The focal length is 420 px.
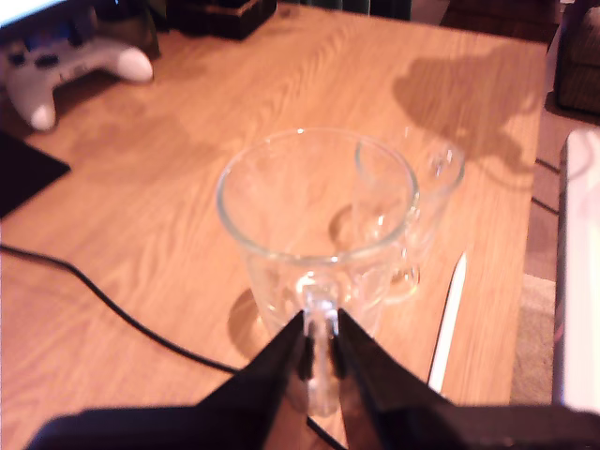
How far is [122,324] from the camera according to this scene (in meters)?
0.302

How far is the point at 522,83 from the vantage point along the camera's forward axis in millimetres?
512

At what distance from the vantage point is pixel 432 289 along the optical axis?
0.321m

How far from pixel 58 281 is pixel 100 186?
10.8cm

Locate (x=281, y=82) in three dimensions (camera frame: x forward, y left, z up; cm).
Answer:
(51.7, 3.5, 18.4)

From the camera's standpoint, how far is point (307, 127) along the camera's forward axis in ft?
1.498

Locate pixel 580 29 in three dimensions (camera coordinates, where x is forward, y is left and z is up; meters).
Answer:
(1.585, -1.010, 0.764)

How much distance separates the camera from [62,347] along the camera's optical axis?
0.954ft

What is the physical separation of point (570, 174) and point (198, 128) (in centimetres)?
37.5

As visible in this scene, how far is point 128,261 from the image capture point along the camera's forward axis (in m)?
0.340

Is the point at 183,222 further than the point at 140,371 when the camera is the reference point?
Yes

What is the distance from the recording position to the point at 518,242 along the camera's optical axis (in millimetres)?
351

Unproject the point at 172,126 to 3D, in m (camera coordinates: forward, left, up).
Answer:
(0.461, 0.149, 0.117)

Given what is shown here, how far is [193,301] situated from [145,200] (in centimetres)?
12.5

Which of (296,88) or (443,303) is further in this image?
(296,88)

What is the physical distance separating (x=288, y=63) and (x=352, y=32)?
12.3 centimetres

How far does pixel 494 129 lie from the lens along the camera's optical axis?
0.452 m

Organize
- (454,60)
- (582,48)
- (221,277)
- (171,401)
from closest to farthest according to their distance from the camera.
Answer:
(171,401) < (221,277) < (454,60) < (582,48)

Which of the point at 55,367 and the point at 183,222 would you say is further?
the point at 183,222

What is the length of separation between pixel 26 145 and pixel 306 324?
0.442m

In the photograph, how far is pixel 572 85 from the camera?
5.545ft

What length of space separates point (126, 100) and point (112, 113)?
27mm

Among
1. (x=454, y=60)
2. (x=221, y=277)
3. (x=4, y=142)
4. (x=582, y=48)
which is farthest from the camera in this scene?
(x=582, y=48)
